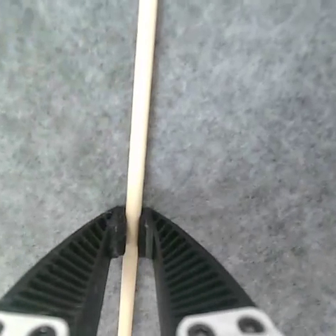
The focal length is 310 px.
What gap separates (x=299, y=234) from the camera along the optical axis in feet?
0.420

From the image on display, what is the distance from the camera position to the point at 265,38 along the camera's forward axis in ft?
0.339

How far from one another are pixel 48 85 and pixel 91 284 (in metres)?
0.062

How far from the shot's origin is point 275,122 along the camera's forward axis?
0.112 m

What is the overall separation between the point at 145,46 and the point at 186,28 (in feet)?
0.048

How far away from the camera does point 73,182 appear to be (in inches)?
4.28

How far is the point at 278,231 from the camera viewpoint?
0.126 meters

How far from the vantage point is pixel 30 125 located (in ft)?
0.332

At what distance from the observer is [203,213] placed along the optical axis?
12.0 centimetres

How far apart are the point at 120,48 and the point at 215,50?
0.030m

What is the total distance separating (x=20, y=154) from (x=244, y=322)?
8.3 cm

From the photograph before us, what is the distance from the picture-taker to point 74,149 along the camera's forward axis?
105 mm

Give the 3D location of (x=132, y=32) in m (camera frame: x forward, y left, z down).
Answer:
(0.097, 0.011, -0.042)

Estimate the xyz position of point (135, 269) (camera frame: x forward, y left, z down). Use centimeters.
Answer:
(12.0, 1.2, 3.9)

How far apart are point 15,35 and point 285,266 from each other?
0.423 ft

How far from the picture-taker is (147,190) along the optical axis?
4.47 inches

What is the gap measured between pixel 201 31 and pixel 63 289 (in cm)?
8.5

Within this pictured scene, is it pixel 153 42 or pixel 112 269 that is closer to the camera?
pixel 153 42

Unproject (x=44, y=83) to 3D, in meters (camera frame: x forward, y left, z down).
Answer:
(0.098, 0.039, -0.026)

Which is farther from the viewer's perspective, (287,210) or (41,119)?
(287,210)
